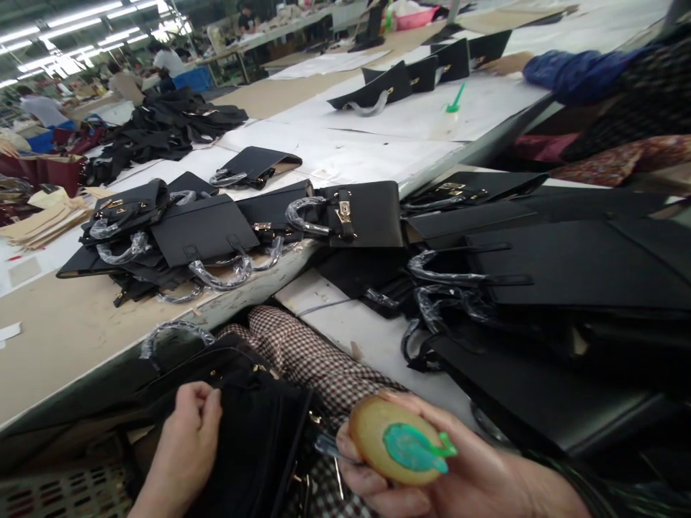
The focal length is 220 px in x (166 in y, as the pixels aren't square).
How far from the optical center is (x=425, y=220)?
1.736ft

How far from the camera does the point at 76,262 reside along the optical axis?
309 mm

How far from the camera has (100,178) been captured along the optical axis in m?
0.68

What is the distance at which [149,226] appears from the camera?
13.71 inches

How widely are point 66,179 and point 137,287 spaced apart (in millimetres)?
880

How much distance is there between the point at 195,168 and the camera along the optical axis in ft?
2.25

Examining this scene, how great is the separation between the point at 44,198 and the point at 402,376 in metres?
1.34

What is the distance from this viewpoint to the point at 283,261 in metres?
0.46

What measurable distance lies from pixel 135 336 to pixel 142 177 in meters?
0.84

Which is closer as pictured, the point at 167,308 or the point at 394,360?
the point at 167,308

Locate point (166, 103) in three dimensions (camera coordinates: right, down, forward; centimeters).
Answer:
(-82.9, -100.5, 84.2)

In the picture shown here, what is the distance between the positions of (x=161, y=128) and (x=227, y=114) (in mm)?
336

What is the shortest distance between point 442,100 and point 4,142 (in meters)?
2.07

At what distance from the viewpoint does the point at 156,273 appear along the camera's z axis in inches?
13.19

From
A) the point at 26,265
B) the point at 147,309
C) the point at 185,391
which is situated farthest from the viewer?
the point at 26,265

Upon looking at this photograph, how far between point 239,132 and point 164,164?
0.39 metres

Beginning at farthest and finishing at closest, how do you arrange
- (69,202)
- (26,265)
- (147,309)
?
(69,202) → (26,265) → (147,309)

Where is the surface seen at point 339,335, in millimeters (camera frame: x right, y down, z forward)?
(-17, 211, 495)

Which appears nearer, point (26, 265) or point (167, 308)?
point (167, 308)

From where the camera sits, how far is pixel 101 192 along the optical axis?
607 millimetres

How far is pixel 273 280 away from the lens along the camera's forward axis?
1.608 feet

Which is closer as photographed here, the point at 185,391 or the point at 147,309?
the point at 185,391

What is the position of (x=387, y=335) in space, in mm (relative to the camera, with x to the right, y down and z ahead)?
(74, 205, 512)
